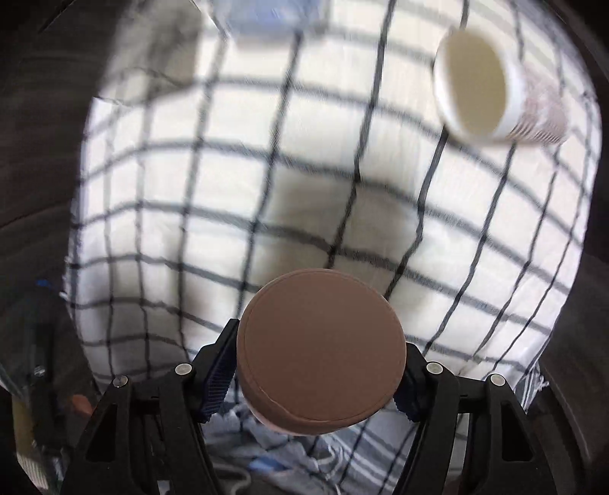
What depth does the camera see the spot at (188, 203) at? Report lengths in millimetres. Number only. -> 167
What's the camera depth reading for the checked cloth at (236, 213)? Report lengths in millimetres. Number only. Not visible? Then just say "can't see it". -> 164
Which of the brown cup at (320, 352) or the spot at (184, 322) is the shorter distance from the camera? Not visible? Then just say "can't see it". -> brown cup at (320, 352)
